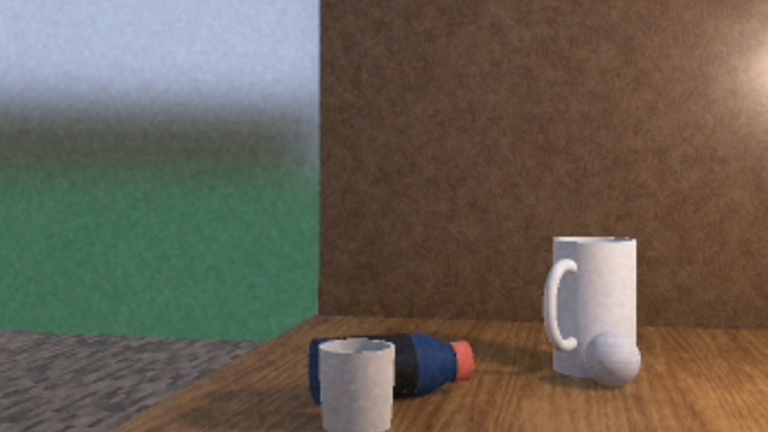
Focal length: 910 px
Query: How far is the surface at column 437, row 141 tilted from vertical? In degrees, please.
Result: 0
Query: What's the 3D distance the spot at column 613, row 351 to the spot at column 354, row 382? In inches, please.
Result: 8.9
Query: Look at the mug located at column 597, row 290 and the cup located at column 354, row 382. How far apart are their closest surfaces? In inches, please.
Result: 6.6
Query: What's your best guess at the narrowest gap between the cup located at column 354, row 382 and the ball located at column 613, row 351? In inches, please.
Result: 7.1
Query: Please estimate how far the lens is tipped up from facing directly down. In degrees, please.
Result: 87
